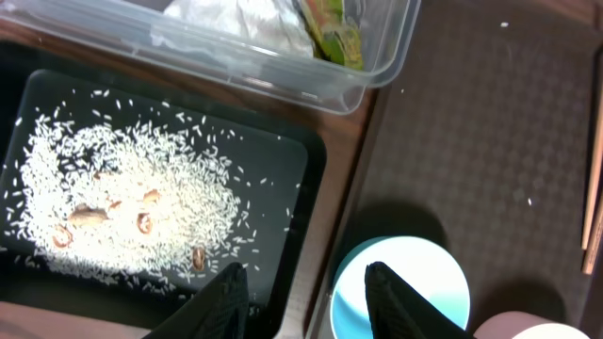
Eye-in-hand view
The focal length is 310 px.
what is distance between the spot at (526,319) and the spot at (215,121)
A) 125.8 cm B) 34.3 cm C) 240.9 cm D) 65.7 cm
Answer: B
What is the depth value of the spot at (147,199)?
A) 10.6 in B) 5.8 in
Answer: A
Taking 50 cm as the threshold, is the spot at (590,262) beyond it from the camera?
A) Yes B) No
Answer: B
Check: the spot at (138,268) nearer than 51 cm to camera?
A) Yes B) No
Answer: A
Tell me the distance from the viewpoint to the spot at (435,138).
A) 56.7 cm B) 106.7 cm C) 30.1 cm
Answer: C
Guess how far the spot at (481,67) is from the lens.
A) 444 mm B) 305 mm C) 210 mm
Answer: B
